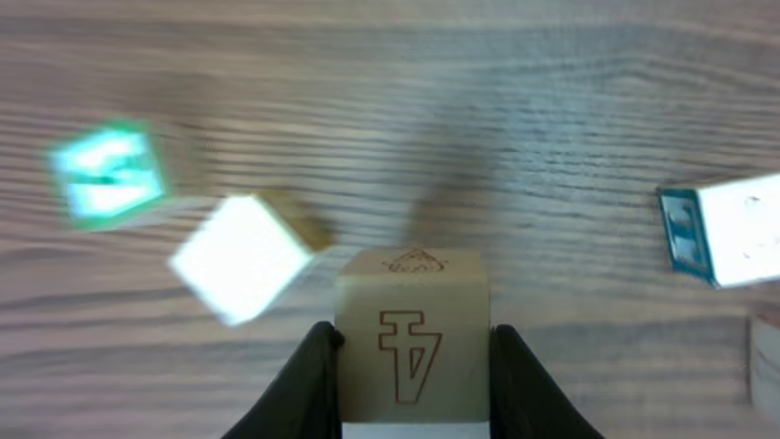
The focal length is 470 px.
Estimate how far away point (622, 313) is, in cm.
16.6
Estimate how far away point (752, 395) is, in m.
0.162
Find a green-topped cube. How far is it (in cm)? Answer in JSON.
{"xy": [121, 167], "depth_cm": 14.8}
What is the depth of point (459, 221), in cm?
17.1
